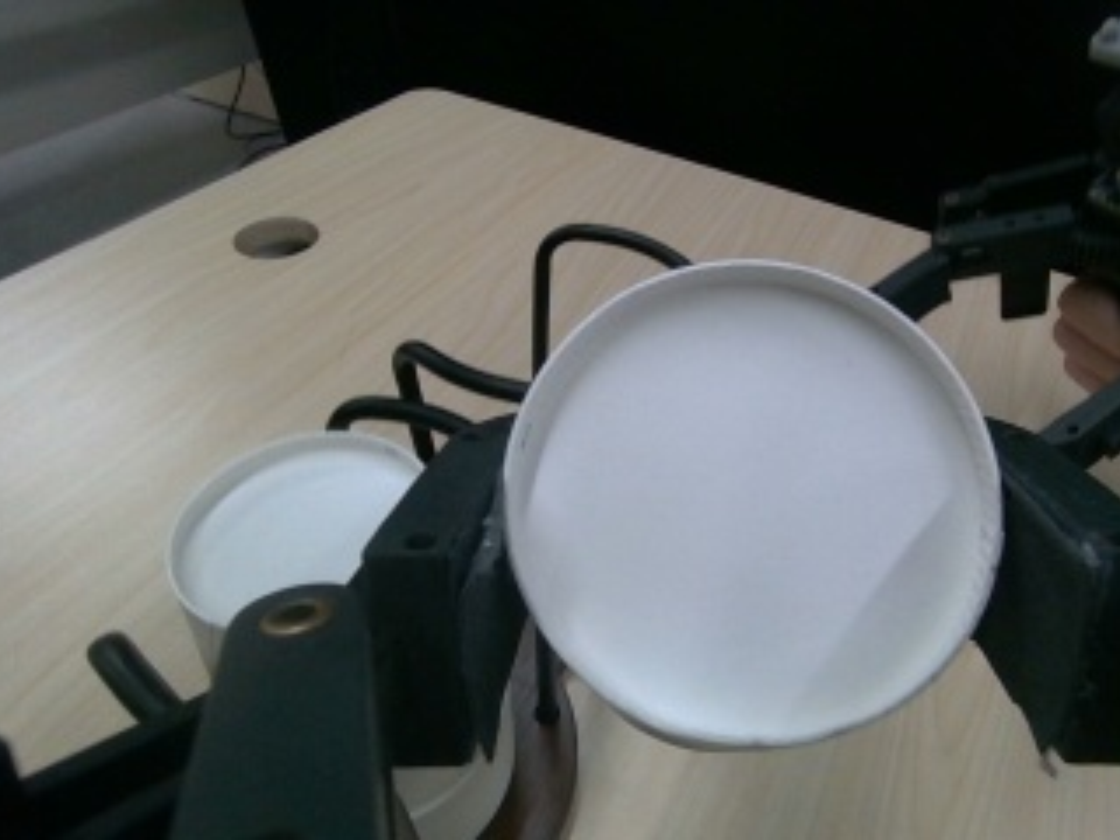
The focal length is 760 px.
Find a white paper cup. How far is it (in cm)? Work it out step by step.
Location: (754, 474)
Edge pixels: (505, 505), (999, 505)
Size in the image = 999 − 505 = 494 px
Physical size ≈ 5.2 cm
Distance = focal length × physical size ÷ size in the image = 760 × 5.2 ÷ 494 = 8.0 cm
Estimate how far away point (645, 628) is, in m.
0.081
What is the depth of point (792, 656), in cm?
8.0
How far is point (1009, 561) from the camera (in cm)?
8.3
